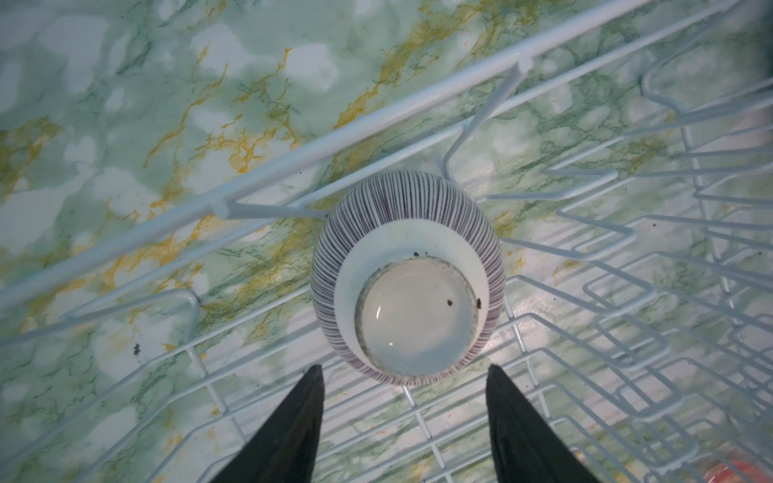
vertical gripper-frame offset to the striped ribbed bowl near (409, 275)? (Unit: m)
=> up: 0.024
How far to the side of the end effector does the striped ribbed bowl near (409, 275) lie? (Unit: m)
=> right: 0.003
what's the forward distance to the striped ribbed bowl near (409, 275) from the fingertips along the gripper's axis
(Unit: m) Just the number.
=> 0.024
